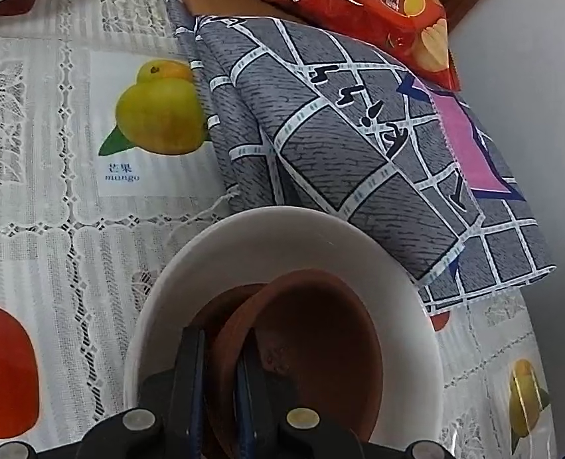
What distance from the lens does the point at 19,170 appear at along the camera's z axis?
15.6 centimetres

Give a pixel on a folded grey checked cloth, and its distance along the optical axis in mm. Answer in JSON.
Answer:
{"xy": [356, 148], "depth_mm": 167}

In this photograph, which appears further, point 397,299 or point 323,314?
point 397,299

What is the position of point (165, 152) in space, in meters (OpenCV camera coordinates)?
(-0.060, -0.040, 0.203)

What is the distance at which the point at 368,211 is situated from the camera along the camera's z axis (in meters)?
0.16

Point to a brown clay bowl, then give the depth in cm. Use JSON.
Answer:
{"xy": [316, 347], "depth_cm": 13.4}

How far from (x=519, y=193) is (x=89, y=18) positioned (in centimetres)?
35.7

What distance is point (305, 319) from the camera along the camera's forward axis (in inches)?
5.29

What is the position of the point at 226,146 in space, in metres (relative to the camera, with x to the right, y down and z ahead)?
(-0.027, -0.041, 0.199)

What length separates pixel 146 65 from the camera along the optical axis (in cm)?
21.2

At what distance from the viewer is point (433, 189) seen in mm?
263

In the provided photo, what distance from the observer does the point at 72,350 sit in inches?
5.47

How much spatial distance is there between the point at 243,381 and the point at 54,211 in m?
0.12

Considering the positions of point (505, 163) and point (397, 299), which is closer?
point (397, 299)

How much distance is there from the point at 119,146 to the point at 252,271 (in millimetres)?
100

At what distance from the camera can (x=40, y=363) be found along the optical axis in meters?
0.13

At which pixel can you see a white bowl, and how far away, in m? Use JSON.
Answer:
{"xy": [396, 267], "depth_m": 0.159}

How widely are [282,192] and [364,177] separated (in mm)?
46

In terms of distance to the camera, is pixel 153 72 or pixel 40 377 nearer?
pixel 40 377

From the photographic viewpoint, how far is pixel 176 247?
181 mm
